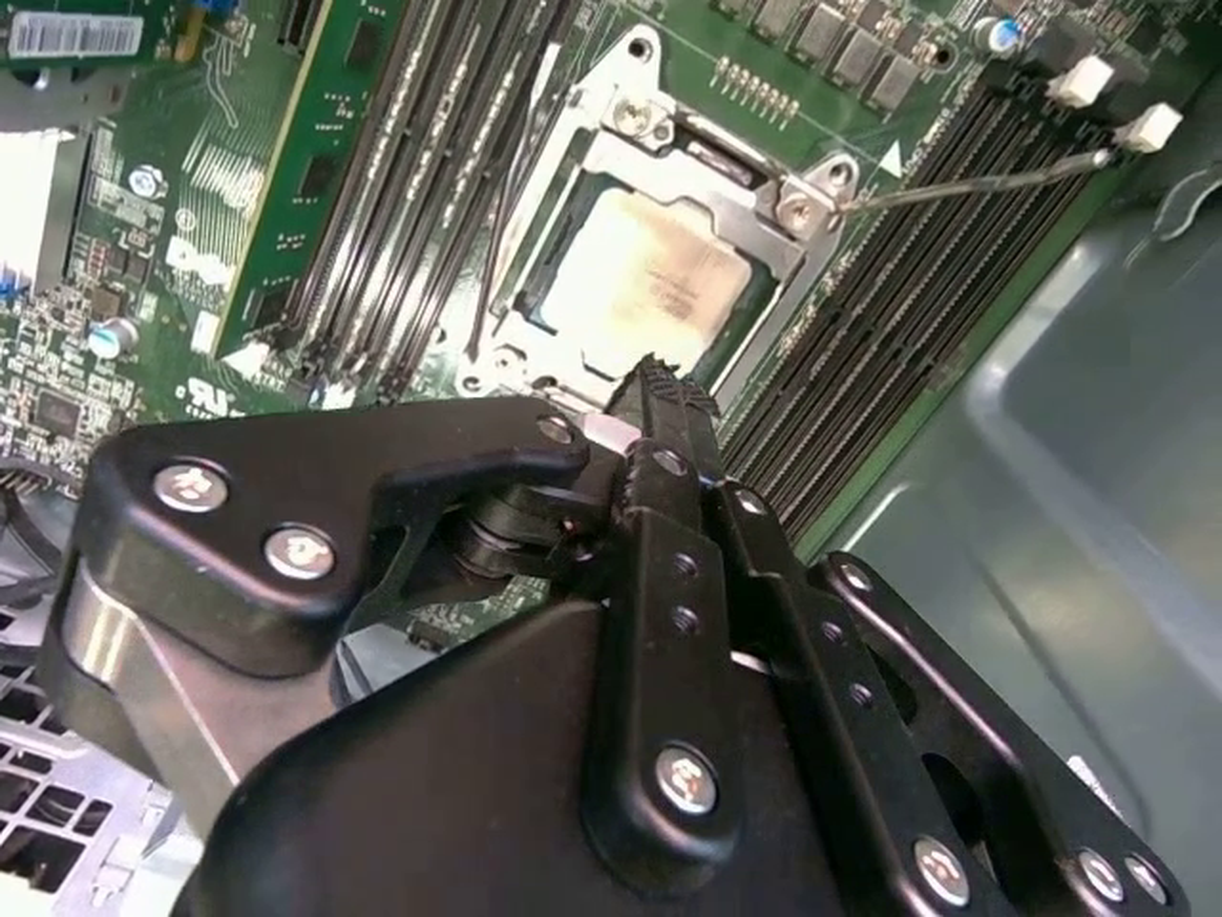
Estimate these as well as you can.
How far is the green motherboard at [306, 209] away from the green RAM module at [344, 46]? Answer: 3.7 cm.
